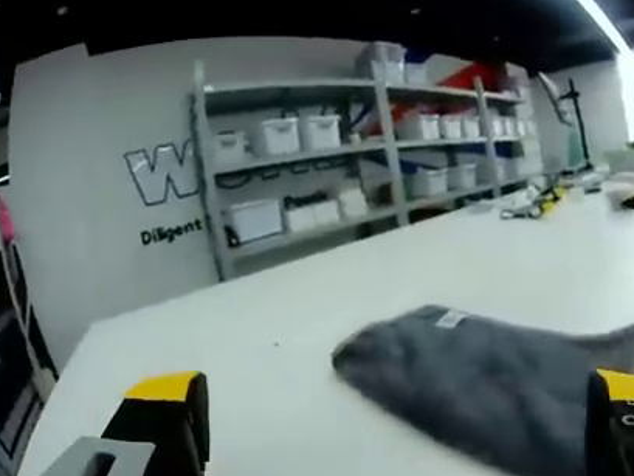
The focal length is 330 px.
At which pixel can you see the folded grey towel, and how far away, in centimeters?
(487, 374), 26.2 centimeters

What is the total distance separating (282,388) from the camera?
38.4 centimetres

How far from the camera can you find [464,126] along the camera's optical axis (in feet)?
10.356

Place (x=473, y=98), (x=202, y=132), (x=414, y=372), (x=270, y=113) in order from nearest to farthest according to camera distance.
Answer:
(x=414, y=372) < (x=202, y=132) < (x=270, y=113) < (x=473, y=98)

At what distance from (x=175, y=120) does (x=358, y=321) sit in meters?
2.567

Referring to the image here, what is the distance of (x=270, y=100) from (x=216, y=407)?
2.545 m

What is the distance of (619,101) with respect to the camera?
3273mm

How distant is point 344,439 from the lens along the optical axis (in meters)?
0.270

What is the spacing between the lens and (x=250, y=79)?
8.971 feet

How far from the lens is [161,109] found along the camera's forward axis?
2.397 metres

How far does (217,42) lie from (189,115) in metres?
0.758

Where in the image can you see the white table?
(278, 374)

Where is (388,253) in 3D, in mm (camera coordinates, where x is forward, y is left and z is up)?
(966, -212, -47)

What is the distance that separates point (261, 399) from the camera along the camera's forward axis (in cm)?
36.7

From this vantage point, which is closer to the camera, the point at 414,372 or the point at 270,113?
the point at 414,372

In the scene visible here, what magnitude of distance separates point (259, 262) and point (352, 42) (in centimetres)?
255.8

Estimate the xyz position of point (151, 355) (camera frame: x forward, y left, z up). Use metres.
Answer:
(0.559, 0.337, -0.224)

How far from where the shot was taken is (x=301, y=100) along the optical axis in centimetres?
272.0

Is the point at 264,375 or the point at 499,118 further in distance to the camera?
the point at 499,118
